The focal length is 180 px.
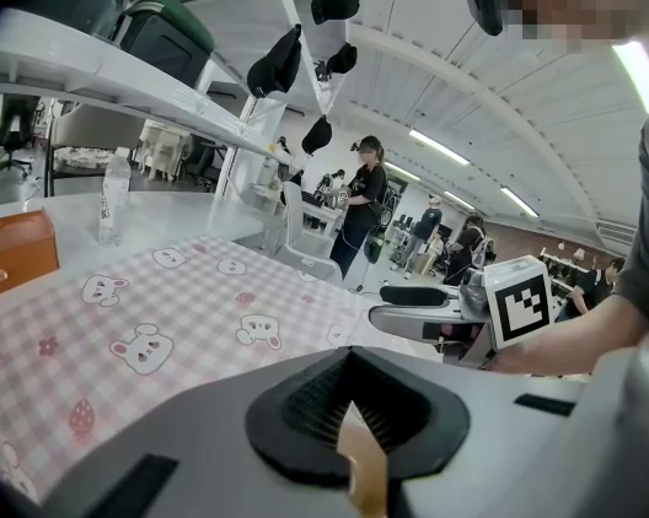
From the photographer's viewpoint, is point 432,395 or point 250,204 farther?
point 250,204

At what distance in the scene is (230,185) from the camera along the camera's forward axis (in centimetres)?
140.4

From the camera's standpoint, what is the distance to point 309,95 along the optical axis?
85.6 cm

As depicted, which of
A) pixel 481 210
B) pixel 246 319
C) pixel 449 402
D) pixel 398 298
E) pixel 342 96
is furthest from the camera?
pixel 481 210

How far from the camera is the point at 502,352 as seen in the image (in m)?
0.126

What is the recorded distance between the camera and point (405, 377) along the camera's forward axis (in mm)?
64

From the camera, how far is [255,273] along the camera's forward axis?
492 millimetres

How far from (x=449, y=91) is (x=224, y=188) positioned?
2.897m

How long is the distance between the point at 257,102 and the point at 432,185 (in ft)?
14.595

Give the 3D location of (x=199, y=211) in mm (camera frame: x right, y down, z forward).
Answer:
(-614, -225, 815)

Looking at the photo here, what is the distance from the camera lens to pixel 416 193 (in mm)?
4206

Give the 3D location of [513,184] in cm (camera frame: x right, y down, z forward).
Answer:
(390.3, -155.3, 254.7)

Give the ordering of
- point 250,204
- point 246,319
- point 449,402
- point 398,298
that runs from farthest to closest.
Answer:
point 250,204
point 246,319
point 398,298
point 449,402

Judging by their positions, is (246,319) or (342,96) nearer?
(246,319)

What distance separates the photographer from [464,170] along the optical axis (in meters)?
3.243

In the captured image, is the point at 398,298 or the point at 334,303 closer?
the point at 398,298

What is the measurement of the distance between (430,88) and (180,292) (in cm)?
321.3

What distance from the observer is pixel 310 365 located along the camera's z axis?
88 mm

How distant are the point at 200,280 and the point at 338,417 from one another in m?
0.407

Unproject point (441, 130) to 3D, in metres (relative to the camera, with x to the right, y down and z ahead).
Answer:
(2.061, -2.326, 2.501)

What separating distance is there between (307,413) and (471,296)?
18.8cm

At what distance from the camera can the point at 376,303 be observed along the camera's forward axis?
574 millimetres

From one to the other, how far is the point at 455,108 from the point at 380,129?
1.941 meters
